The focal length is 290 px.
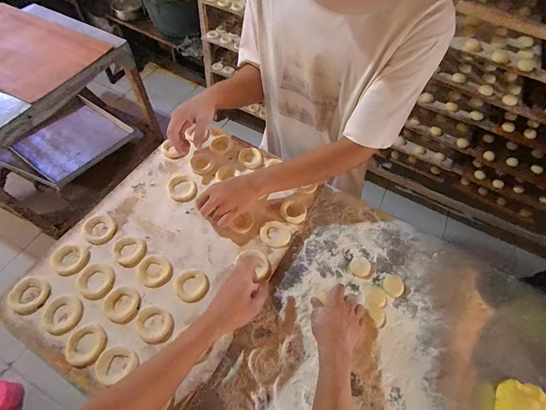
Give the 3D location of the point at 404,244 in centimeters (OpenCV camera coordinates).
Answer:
(31.1, 9.4, 69.4)

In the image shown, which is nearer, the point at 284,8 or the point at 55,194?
the point at 284,8

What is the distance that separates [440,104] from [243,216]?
1.135 m

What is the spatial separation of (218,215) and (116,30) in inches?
94.70

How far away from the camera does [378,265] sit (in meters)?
0.663

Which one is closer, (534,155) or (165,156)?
(165,156)

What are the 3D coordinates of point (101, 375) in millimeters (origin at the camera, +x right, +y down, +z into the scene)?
(-294, 292, 502)

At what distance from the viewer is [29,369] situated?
1346mm

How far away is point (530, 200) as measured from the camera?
142.5 centimetres

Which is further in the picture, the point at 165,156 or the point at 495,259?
the point at 495,259

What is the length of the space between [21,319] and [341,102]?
0.767 m

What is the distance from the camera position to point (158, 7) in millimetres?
1748

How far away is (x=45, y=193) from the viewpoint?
4.760 ft

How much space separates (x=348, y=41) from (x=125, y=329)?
0.679 meters

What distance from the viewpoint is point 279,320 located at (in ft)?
1.924

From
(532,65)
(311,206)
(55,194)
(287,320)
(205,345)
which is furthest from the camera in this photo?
(55,194)

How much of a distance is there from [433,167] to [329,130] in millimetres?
1148

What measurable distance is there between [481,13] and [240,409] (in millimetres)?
1455

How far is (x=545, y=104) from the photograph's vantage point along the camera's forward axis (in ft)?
3.869

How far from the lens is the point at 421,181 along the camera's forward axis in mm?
1762

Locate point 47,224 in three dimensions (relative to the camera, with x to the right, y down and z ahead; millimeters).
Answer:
(-1112, 94, 1442)

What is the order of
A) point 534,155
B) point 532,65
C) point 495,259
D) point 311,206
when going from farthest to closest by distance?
1. point 495,259
2. point 534,155
3. point 532,65
4. point 311,206

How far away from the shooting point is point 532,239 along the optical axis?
58.24 inches
